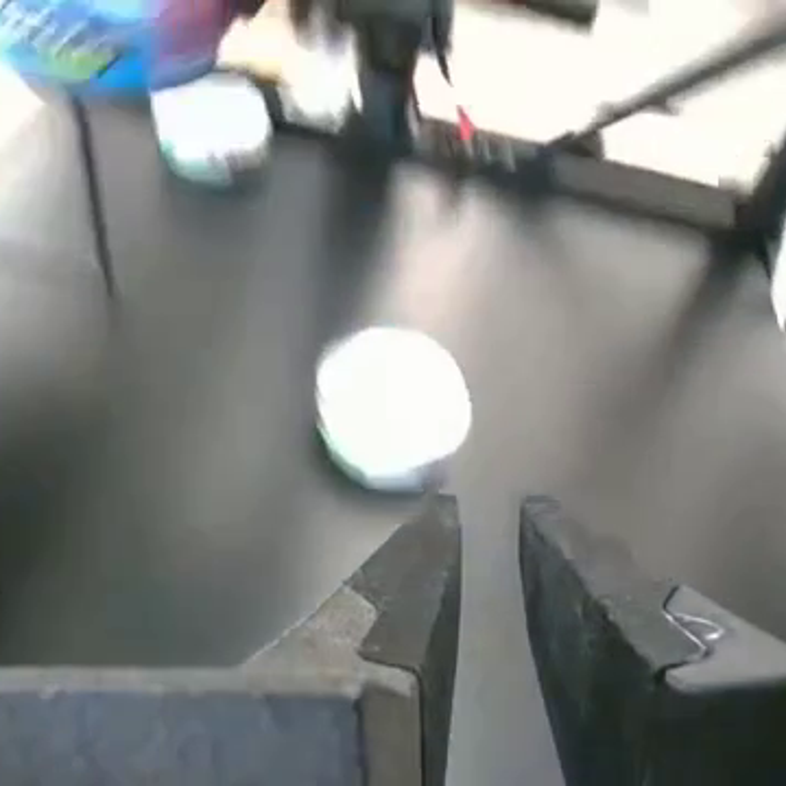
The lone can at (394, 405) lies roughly 0.297 meters from the fingertips.
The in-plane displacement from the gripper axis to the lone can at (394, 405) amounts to 0.030 meters to the left and 0.085 meters down.
